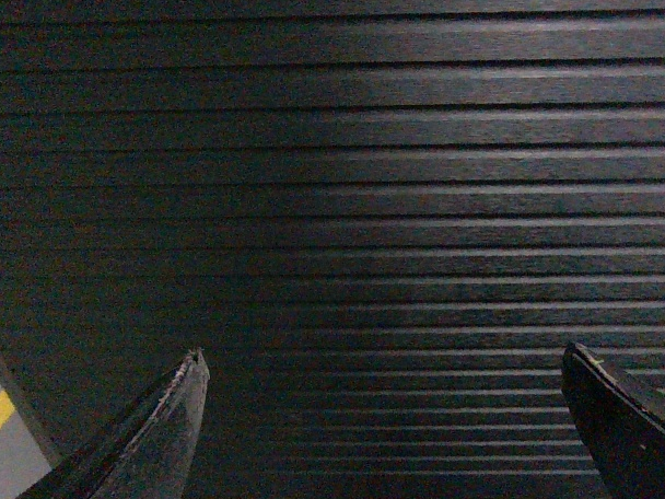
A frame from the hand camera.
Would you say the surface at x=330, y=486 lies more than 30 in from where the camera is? No
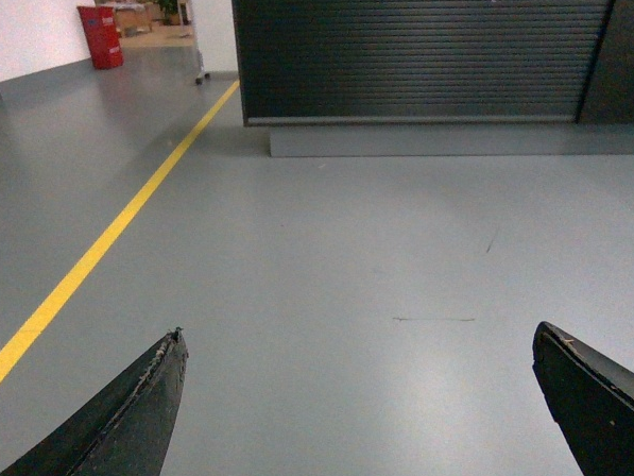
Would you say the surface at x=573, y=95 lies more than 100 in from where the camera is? No
